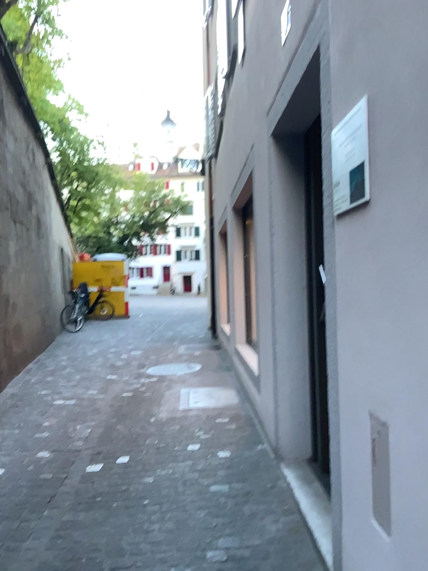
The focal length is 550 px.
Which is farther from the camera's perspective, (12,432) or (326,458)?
(12,432)

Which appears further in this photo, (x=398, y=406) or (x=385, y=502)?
(x=385, y=502)

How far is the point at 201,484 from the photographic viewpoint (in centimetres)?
337

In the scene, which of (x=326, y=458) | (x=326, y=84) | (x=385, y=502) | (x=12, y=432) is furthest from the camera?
(x=12, y=432)

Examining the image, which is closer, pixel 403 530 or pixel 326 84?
pixel 403 530

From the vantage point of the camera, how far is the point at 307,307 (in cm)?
341

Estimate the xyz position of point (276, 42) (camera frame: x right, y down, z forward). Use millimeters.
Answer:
(335, -1289, 2930)

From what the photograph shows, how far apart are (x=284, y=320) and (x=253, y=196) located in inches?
41.0

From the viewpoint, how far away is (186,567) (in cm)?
244

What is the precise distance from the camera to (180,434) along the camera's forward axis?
4.42 m

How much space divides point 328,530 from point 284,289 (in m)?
1.68

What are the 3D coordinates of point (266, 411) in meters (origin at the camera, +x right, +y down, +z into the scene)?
(0.38, 0.90, 4.00)

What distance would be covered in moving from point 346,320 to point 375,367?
0.29 meters

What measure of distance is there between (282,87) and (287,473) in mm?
2260

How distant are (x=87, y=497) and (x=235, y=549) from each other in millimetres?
1098

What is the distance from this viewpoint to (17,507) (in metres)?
3.17

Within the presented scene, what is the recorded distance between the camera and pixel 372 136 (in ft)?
4.92

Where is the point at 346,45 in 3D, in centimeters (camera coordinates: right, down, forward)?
(41, -74, 170)

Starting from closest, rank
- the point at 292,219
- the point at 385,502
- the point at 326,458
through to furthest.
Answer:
the point at 385,502
the point at 326,458
the point at 292,219

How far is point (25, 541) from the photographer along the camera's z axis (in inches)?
109

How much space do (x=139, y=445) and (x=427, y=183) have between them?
352cm

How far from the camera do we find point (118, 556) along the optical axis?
8.43ft

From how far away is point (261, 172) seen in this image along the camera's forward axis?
12.5ft
